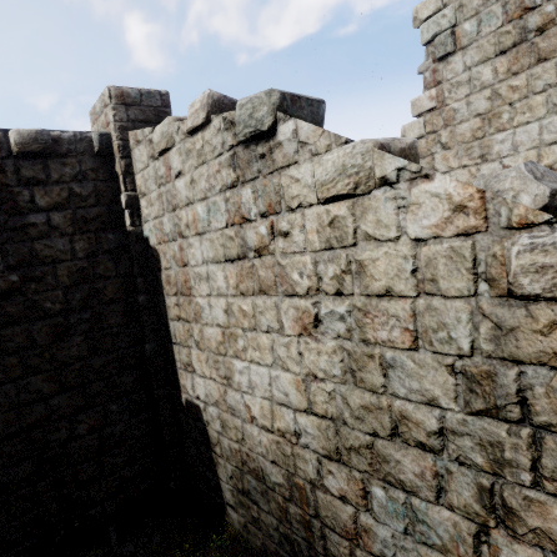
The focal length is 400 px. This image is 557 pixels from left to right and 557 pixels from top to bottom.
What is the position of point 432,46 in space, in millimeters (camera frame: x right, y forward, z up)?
(2953, 8317, 4476)

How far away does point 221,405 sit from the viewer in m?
6.34

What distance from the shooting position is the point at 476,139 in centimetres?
787

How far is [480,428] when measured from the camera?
3256 millimetres

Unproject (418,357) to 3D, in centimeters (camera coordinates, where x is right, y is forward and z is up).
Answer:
(121, 357, -70)

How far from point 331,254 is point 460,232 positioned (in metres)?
1.28

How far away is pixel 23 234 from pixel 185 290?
3.07 meters

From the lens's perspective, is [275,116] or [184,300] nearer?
[275,116]

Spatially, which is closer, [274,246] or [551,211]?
[551,211]

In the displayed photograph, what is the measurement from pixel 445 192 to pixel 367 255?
34.0 inches

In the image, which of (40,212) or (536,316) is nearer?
(536,316)

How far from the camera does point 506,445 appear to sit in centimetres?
313

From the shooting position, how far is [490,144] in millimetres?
7680

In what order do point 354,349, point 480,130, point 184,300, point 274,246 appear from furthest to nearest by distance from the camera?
1. point 480,130
2. point 184,300
3. point 274,246
4. point 354,349

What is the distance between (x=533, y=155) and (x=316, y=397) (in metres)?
5.65

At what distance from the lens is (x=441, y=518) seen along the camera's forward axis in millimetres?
3620

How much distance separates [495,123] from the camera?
24.8 feet

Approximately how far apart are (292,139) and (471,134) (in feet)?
16.8

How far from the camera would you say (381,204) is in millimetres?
3647

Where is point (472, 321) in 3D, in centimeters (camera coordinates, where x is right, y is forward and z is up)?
(147, 320, -34)

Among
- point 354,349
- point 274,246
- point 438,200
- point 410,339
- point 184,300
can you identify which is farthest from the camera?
point 184,300

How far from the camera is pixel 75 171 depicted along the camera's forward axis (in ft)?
24.0

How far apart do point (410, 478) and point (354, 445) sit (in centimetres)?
65
